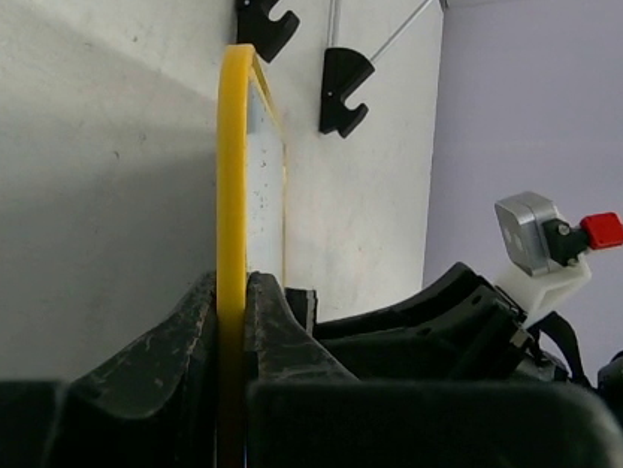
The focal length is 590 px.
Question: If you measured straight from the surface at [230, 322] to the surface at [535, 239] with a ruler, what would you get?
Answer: approx. 0.263 m

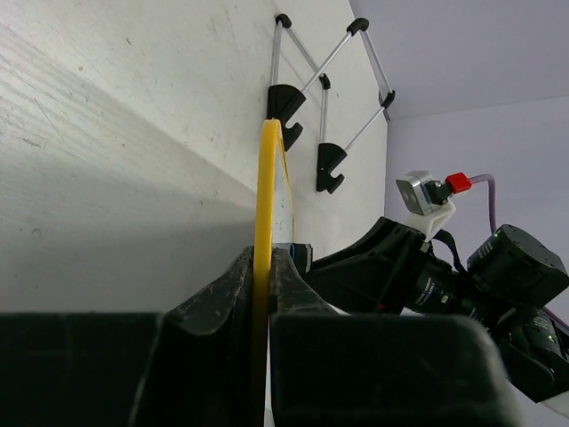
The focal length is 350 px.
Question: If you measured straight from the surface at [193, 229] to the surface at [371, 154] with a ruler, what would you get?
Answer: approx. 0.600 m

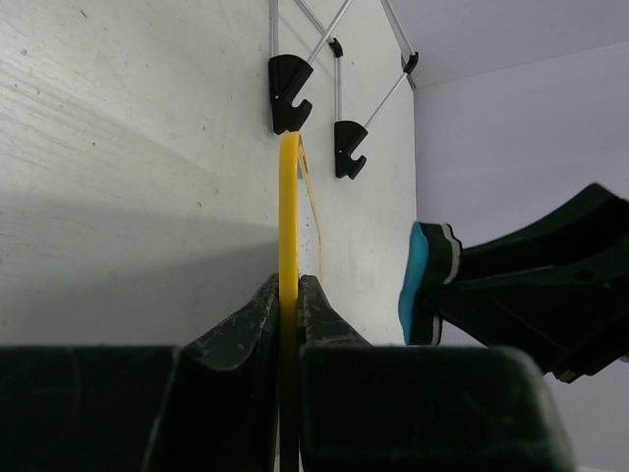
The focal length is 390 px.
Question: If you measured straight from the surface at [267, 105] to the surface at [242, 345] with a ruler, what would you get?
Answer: approx. 0.306 m

